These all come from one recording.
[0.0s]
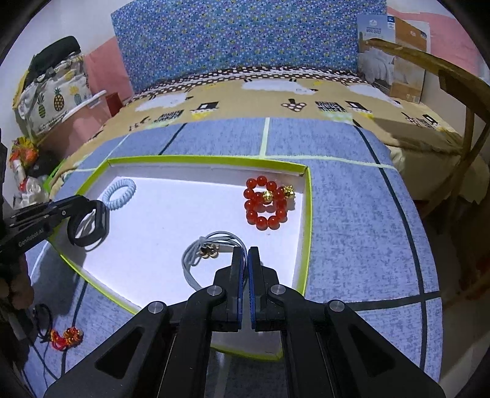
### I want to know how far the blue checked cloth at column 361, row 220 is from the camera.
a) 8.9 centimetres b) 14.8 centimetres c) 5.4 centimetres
b

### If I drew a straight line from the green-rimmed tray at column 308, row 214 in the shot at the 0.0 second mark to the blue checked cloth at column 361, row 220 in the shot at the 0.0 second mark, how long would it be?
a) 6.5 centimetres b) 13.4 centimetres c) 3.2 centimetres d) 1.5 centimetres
a

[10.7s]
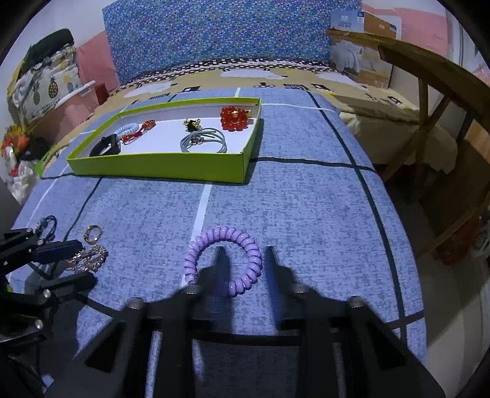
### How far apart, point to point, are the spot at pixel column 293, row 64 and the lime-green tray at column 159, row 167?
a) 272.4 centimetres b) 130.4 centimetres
b

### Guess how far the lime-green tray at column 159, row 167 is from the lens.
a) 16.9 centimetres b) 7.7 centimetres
a

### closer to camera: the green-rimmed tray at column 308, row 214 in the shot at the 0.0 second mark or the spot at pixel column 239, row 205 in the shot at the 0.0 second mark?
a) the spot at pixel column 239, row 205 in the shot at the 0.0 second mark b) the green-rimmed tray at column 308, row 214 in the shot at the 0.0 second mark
b

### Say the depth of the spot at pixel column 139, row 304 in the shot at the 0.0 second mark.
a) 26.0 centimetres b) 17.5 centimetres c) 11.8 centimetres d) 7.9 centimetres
c

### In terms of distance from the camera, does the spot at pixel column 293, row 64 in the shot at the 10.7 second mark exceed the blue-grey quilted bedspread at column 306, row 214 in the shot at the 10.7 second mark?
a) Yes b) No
a

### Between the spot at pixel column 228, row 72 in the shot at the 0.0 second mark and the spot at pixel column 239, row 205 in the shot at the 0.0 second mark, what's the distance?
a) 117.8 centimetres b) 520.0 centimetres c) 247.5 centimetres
a

